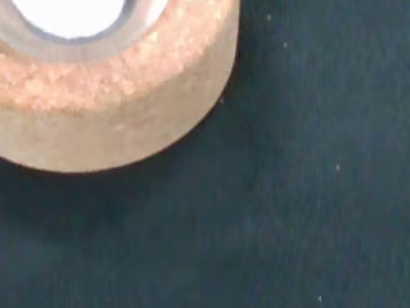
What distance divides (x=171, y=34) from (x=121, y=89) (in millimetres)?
20

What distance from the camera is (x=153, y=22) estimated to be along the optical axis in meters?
0.244

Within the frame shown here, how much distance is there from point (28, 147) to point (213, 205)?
0.177ft

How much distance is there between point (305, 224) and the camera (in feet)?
0.856

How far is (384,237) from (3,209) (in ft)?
0.345

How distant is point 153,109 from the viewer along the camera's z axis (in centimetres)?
24.6

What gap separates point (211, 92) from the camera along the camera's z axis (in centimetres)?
26.3

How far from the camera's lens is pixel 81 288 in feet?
0.823

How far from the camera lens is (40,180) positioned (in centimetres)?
26.3

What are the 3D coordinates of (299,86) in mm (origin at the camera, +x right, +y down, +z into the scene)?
(28, -20, 276)

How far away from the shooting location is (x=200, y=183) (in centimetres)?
26.4

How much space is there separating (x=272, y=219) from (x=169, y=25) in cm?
6.2

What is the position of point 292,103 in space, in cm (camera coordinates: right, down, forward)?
(2.6, -1.5, 27.5)

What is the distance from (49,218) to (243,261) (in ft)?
0.180

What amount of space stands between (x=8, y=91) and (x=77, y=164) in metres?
0.033

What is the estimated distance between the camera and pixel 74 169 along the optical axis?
0.852 ft

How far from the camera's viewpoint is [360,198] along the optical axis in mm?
264

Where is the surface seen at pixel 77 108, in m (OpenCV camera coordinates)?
(-0.032, -0.012, 0.235)
